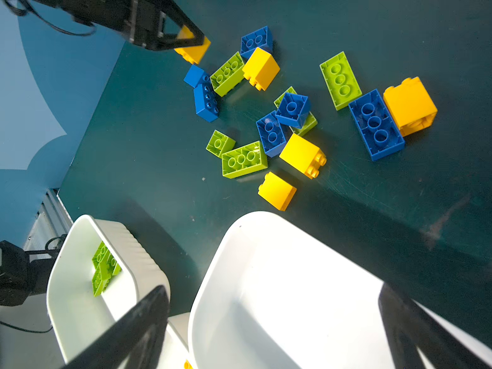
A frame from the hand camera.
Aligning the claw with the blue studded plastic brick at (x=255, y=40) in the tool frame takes 17 mm to the left and 115 mm up.
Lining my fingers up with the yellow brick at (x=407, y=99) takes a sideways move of 134 mm to the right.
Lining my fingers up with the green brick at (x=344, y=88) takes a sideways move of 93 mm to the right.
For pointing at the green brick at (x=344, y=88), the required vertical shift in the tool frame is up.
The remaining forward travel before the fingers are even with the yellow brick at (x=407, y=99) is 148 mm.
